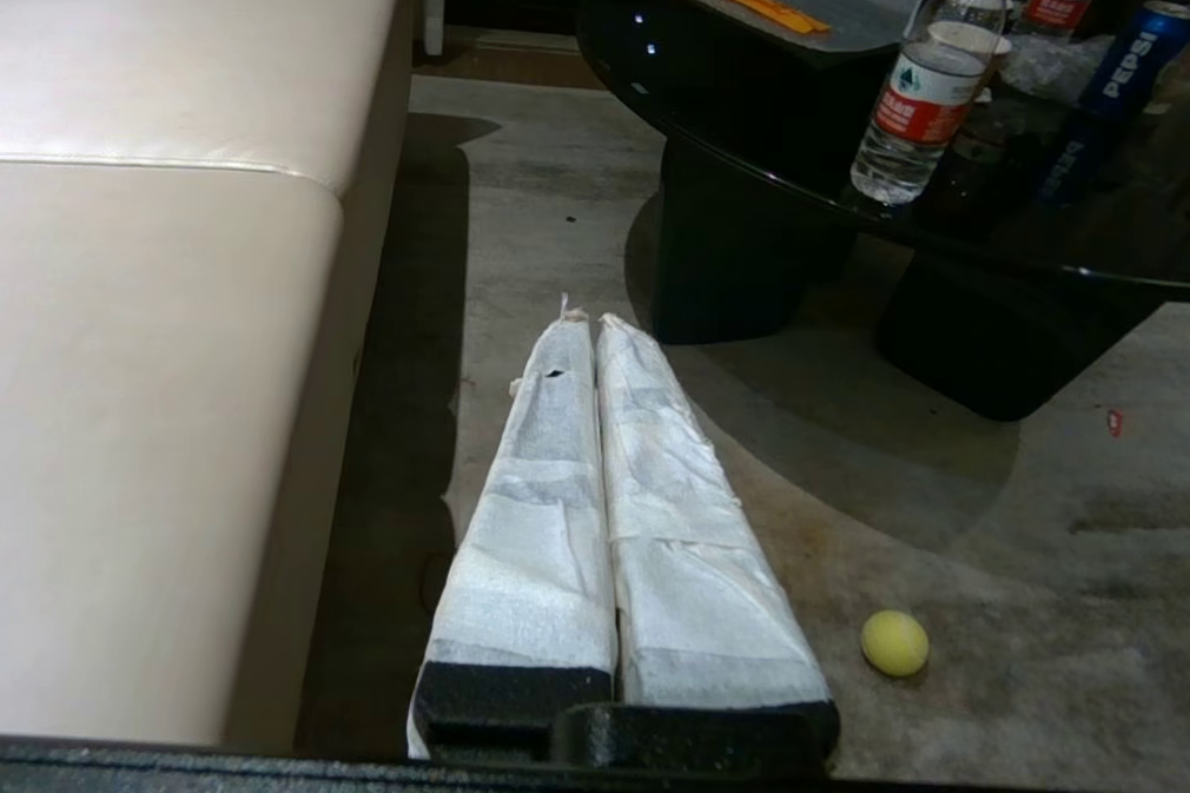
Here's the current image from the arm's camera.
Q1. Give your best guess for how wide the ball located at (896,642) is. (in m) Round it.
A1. 0.07 m.

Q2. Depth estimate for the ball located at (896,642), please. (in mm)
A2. 795 mm.

